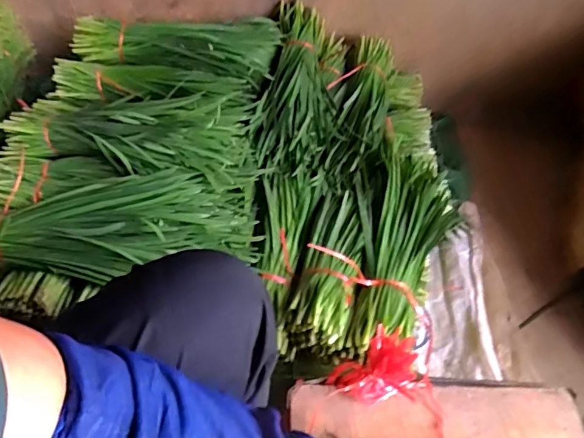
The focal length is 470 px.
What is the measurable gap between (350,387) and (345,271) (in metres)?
0.197

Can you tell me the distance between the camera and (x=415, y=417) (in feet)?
1.848

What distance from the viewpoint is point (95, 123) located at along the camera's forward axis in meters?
0.796

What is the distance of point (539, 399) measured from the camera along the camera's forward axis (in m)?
0.584

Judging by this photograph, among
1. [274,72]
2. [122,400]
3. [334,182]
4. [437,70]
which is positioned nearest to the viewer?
[122,400]

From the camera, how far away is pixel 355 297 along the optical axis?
2.288ft

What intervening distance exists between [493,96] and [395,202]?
0.648 meters

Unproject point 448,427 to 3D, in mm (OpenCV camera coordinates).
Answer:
(186, 248, 556)

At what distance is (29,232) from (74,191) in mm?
93

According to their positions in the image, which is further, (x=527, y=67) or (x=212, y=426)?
(x=527, y=67)

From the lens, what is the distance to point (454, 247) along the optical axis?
39.48 inches

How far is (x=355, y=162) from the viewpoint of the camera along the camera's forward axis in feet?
2.882

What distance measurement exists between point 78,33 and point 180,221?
563mm

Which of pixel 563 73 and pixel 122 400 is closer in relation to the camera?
pixel 122 400

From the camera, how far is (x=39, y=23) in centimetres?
121.1

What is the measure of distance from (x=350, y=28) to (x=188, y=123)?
51.6 centimetres

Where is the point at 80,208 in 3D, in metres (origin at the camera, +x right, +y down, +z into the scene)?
(-0.303, -0.015, 0.671)

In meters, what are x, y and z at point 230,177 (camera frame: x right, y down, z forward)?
(-0.106, -0.070, 0.802)

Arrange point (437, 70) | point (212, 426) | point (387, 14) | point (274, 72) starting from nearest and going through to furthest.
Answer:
point (212, 426)
point (274, 72)
point (387, 14)
point (437, 70)

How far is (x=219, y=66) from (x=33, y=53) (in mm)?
630

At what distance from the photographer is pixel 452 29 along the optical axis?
1.120m

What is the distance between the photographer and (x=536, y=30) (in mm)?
1104

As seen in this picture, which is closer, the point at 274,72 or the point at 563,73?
the point at 274,72
